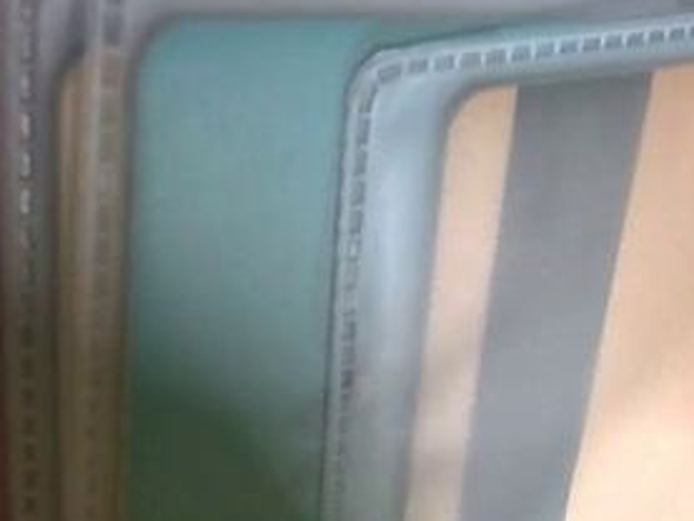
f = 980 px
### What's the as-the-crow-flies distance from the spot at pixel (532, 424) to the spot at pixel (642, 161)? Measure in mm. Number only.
25

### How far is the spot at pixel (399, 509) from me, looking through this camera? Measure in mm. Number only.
83

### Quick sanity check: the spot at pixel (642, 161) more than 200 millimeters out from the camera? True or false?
False

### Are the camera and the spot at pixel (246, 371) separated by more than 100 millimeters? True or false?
False

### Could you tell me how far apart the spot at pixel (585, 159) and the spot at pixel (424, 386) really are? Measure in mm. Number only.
22

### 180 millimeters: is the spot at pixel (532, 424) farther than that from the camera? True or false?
False

